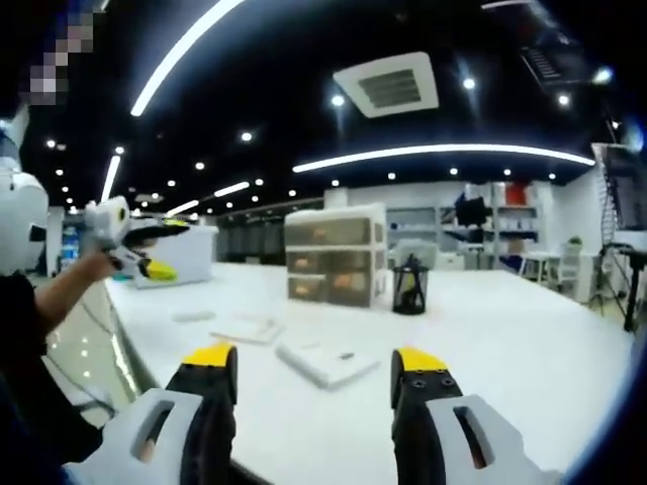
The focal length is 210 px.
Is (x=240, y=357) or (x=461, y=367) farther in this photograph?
(x=240, y=357)

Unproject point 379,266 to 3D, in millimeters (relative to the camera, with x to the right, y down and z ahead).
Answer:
(153, 39, 521)

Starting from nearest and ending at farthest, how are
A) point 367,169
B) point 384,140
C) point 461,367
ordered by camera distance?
point 461,367, point 384,140, point 367,169

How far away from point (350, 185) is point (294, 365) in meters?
5.806

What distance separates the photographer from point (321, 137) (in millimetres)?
3298

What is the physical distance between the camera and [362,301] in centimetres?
46.4

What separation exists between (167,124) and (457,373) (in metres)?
3.882

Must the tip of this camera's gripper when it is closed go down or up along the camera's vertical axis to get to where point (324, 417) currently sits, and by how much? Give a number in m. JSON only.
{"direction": "down", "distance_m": 0.092}

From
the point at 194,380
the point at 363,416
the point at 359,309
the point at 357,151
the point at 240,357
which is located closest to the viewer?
the point at 194,380

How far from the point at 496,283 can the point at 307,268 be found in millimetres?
709

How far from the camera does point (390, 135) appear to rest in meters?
3.091

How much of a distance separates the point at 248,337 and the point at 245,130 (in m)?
3.522

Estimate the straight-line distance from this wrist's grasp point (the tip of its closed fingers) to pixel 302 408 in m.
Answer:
0.100

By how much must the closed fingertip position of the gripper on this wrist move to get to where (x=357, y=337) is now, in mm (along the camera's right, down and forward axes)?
(52, 86, 194)

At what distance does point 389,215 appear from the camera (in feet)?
17.348

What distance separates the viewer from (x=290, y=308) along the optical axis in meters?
0.500

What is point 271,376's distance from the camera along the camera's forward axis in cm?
21.4

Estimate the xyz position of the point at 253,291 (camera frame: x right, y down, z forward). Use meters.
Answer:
(-0.218, 0.137, 0.686)

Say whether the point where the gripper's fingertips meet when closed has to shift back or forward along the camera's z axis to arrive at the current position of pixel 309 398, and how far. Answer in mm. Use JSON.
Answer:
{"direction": "forward", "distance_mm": 48}

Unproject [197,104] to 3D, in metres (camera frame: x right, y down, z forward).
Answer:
(-1.624, -1.968, 2.036)

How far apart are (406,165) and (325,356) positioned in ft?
16.352

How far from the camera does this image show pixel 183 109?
6.727ft

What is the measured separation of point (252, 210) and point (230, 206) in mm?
658

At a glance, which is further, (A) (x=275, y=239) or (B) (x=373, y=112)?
(A) (x=275, y=239)

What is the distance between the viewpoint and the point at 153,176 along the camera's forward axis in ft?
12.696

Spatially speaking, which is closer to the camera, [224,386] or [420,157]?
[224,386]

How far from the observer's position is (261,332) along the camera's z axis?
0.328 meters
